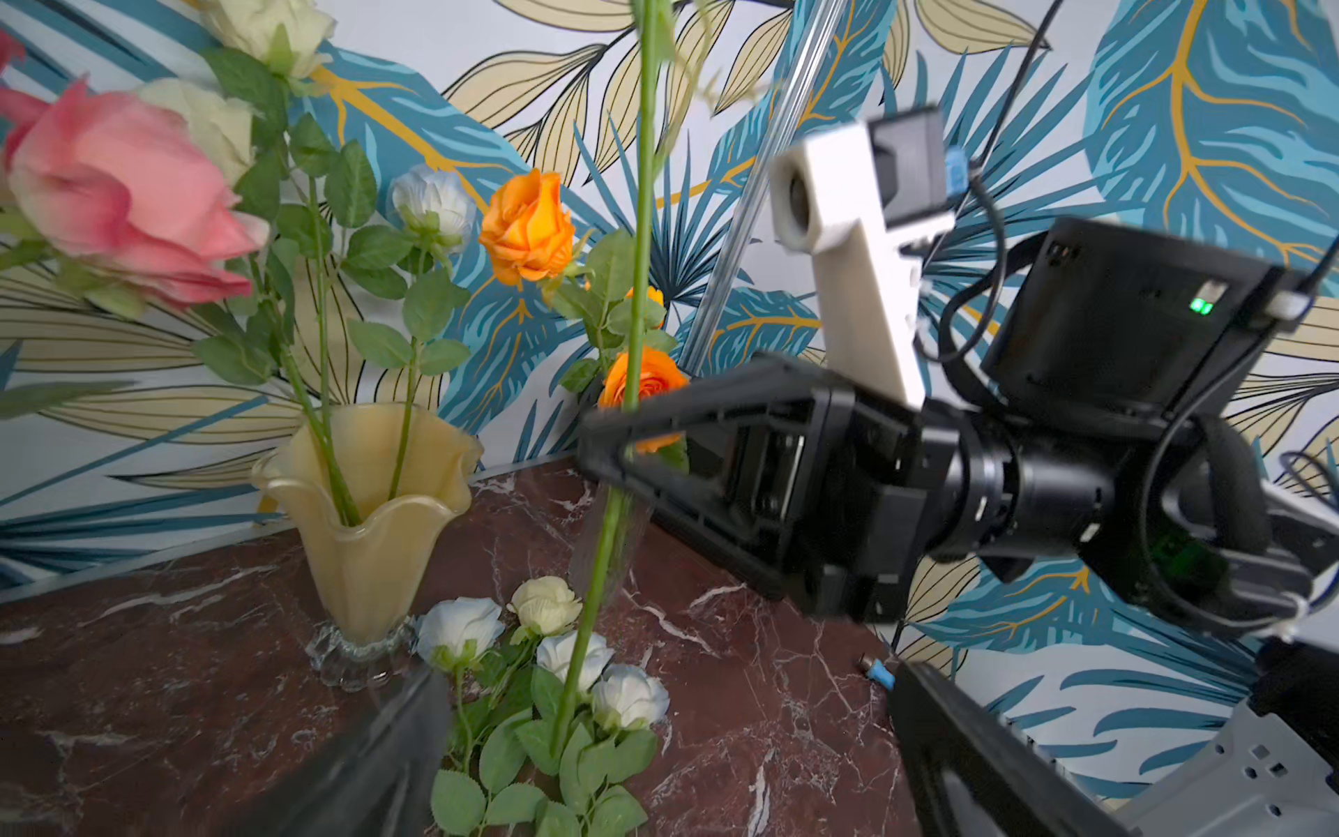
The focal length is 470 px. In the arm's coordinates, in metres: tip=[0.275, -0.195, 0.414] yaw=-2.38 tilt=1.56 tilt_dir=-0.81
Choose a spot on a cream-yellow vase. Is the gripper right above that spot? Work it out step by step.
Cream-yellow vase: at (369, 562)
Going straight down, the gripper lands: below the image
Gap right in the image ≈ -0.149 m
Gap up in the image ≈ 0.202 m
Image right, in the arm's axes = (cos(yaw), sin(yaw)) = (cos(-2.38), sin(-2.38)) = (-0.724, -0.690)
Image up, in the arm's axes = (-sin(yaw), cos(yaw)) = (0.690, -0.724)
Move = gap right × image right + gap up × image up = -0.149 × (-0.724, -0.690) + 0.202 × (0.690, -0.724) = (0.247, -0.043) m
Target = tip + move = (0.275, -0.195) + (0.247, -0.043) = (0.522, -0.238) m
Distance to move = √(0.247² + (-0.043)²) = 0.251 m
Lined up (within 0.02 m)? 0.251 ≥ 0.02, so no
